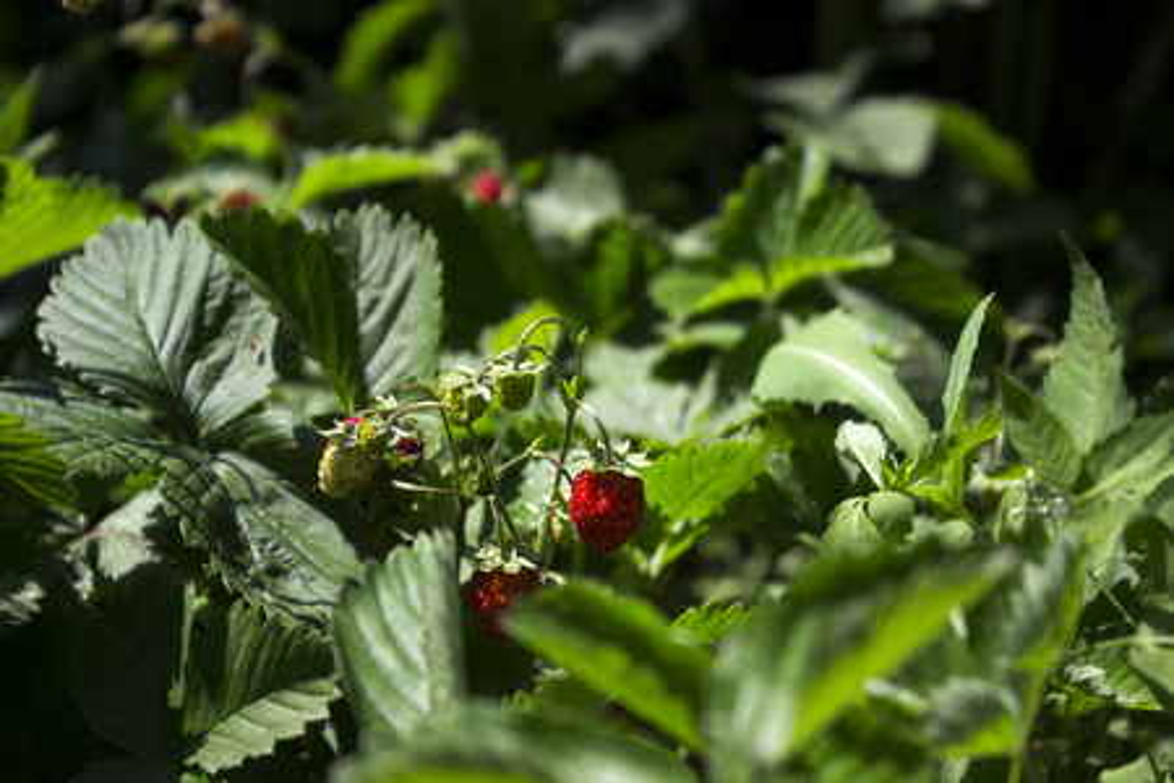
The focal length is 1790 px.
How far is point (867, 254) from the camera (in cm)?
45.4
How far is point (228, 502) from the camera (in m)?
0.344
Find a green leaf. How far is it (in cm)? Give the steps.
Pixel: (828, 651)
Edges: (710, 737), (997, 554)
Size in pixels = √((997 − 710)² + (737 − 554)²) = 340 px
True size ≈ 4.7 cm
Depth = focal length × true size / size in pixels = 1790 × 4.7 / 340 = 24.7 cm
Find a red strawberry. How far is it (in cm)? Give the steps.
Pixel: (606, 507)
Edges: (598, 554), (614, 471)
Size in pixels = √((614 − 598)² + (554 − 471)²) = 85 px
True size ≈ 1.6 cm
Depth = focal length × true size / size in pixels = 1790 × 1.6 / 85 = 33.7 cm
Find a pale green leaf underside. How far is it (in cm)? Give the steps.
Pixel: (160, 327)
Edges: (63, 267), (267, 392)
Size in pixels = √((267 − 63)² + (392 − 267)²) = 239 px
True size ≈ 5.0 cm
Depth = focal length × true size / size in pixels = 1790 × 5.0 / 239 = 37.4 cm
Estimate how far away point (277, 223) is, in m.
0.374
